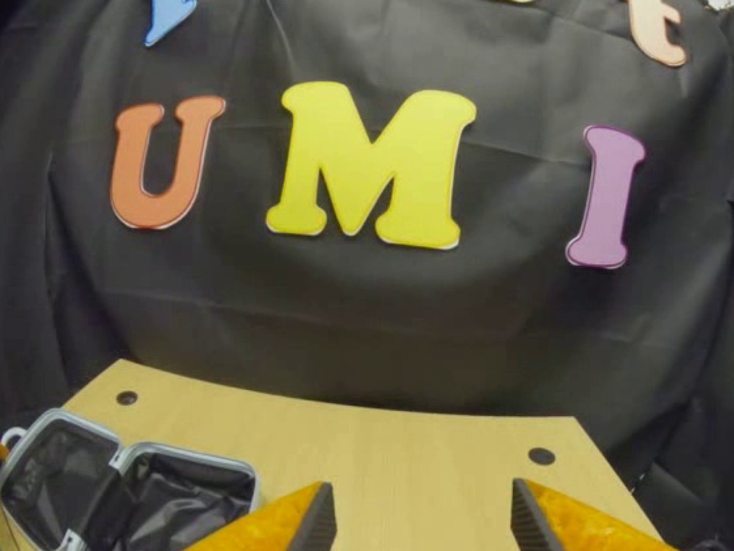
- whats closer to the camera point (666, 426) or point (679, 155)
- Point (679, 155).
- Could you work out the distance between point (661, 346) and point (679, 155) (cm)?
- About 49.6 centimetres.
- Based on this photo, what's the distance between point (244, 272) and point (242, 398) (cm)?
- About 29.2 centimetres.
- I want to know how far point (398, 210) is from point (266, 114). [cm]
- About 33.4 centimetres.
